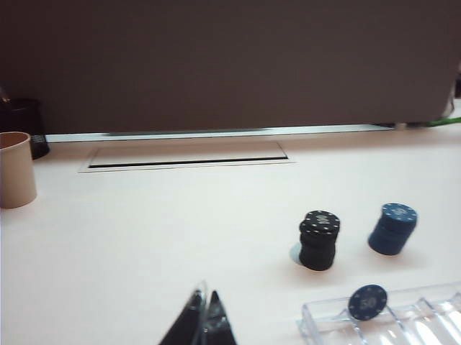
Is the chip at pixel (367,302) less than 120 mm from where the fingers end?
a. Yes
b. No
b. No
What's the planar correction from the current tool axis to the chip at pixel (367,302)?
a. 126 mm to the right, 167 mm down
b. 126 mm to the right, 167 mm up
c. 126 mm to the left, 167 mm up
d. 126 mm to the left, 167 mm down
a. 126 mm to the right, 167 mm down
